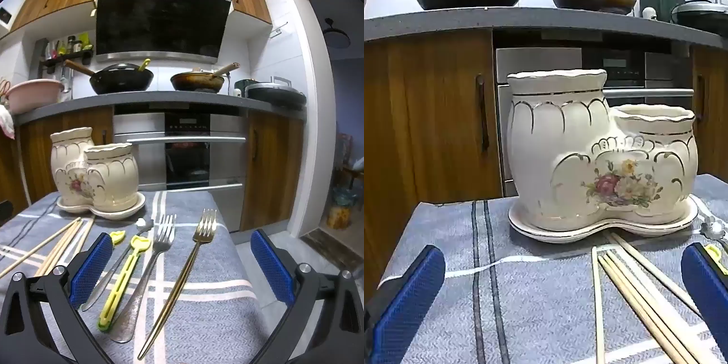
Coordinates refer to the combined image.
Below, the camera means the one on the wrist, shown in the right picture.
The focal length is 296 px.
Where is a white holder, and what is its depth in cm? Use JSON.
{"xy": [597, 150], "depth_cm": 22.8}
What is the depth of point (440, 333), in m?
0.161
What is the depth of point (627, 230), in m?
0.287
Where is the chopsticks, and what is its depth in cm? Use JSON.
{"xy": [640, 304], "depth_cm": 18.7}
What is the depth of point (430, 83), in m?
0.517
